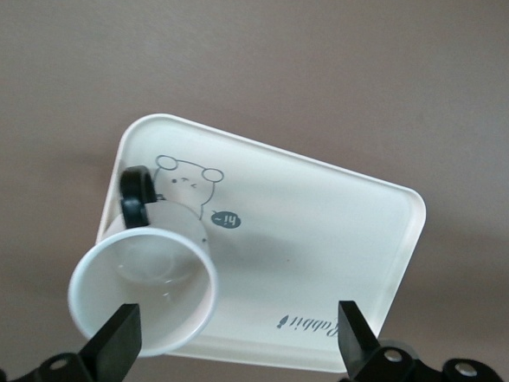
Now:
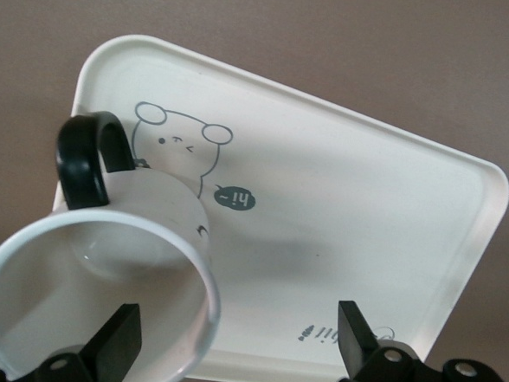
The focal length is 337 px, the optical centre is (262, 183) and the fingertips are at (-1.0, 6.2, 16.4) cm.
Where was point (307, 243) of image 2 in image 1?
[280, 251]
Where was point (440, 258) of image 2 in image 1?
[381, 259]
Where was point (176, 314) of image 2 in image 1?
[184, 304]
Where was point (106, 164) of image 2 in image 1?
[144, 199]
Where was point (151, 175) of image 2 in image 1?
[169, 204]
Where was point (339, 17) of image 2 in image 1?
[295, 94]
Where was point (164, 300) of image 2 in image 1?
[176, 295]
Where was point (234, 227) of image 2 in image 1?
[225, 241]
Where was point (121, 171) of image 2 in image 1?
[148, 202]
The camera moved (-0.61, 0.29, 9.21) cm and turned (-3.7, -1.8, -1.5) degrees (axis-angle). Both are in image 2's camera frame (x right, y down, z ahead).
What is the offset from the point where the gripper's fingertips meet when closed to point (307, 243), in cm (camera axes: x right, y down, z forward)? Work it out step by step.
In image 1: (280, 251)
Lens distortion: small
With the camera's turn undone = (280, 251) rotated by (3.7, 1.8, 1.5) degrees = (289, 229)
Disparity in x = 289 − 307 = -18 px
Pixels from centre = 289 − 262 = 27 px
Depth = (focal length × move right − pixels from centre × move ahead) / disparity = (337 × (-0.61) − 27 × 9.21) / (-18) = (-205.57 − 248.67) / (-18) = -454.24 / (-18) = 25.2 cm
Right of the camera = (x − centre x) × depth / focal length = (307 − 262) × 25.2 / 337 = 3.4 cm
Down from the camera = (y − centre y) × depth / focal length = (243 − 183) × 25.2 / 337 = 4.5 cm
From the fingertips = (right, down, depth) − fingertips = (3.4, 4.5, 25.2) − (-1.0, 6.2, 16.4) = (4.4, -1.7, 8.8) cm
Between the fingers? no
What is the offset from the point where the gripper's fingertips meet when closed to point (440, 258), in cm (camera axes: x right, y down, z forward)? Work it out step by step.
In image 1: (381, 259)
Lens distortion: small
With the camera's turn undone = (381, 259) rotated by (3.7, 1.8, 1.5) degrees = (390, 240)
Disparity in x = 390 − 440 = -50 px
Pixels from centre = 390 − 262 = 128 px
Depth = (focal length × move right − pixels from centre × move ahead) / disparity = (337 × (-0.61) − 128 × 9.21) / (-50) = (-205.57 − 1178.88) / (-50) = -1384.45 / (-50) = 27.7 cm
Right of the camera ≈ 14.7 cm
Down from the camera ≈ 6.3 cm
From the fingertips = (right, down, depth) − fingertips = (14.7, 6.3, 27.7) − (-1.0, 6.2, 16.4) = (15.7, 0.1, 11.3) cm
Between the fingers? no
